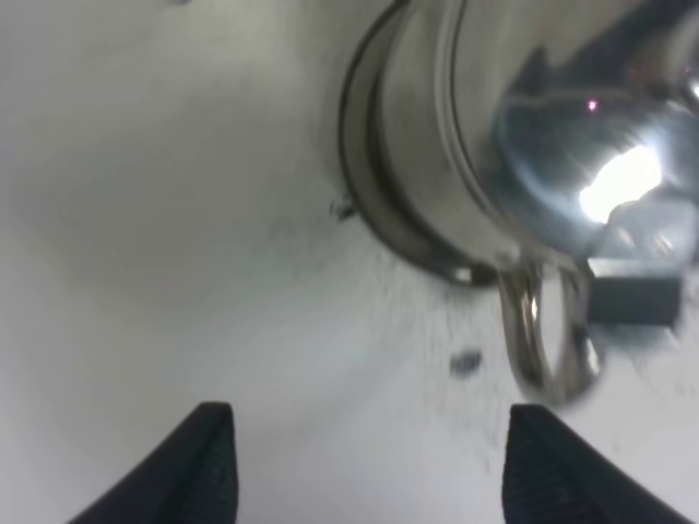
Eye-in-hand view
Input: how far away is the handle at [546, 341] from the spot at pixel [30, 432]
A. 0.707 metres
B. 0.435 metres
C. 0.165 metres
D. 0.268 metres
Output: C
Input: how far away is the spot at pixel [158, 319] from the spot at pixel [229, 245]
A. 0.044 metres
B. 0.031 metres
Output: B
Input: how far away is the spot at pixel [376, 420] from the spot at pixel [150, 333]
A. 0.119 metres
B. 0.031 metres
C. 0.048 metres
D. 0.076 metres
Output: D
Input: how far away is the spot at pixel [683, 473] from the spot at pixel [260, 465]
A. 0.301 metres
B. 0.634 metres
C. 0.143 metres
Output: C
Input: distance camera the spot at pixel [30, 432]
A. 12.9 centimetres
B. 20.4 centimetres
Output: B
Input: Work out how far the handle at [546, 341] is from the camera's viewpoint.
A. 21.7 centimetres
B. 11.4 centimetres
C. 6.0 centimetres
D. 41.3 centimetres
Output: A
